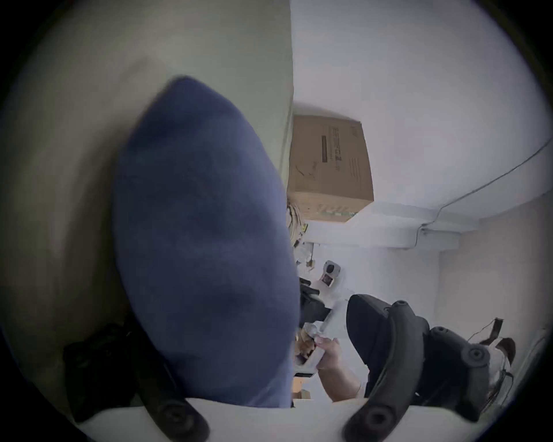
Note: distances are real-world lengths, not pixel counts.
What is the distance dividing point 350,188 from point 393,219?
2.342 m

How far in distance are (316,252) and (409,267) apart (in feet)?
7.011

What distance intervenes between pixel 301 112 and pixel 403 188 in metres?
1.540

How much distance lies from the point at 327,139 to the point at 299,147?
7.48 inches

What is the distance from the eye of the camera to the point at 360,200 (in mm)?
800

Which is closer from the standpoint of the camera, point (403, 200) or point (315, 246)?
point (403, 200)

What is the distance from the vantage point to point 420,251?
2.742 meters

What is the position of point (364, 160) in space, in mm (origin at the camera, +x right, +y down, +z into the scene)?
(521, -365, 844)

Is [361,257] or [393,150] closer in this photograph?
[393,150]

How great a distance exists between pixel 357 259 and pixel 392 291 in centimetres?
105.8

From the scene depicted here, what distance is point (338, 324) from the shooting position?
7.86 inches

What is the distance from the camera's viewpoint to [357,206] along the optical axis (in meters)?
0.877

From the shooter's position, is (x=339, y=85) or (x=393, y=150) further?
(x=393, y=150)

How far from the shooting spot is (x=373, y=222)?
8.965ft

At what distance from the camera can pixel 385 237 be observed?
9.375ft

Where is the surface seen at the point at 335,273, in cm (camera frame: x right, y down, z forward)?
(8.3, 7.4, 21.7)

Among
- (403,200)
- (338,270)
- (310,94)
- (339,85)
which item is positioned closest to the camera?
(338,270)

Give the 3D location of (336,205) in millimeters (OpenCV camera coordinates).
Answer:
(352, -93, 917)

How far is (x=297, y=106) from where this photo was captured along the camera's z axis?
0.890 meters

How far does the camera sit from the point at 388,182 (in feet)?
5.091

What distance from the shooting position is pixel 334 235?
10.166ft

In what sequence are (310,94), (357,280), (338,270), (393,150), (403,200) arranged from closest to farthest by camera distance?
(338,270) < (310,94) < (393,150) < (403,200) < (357,280)

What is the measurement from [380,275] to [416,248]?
3.897ft
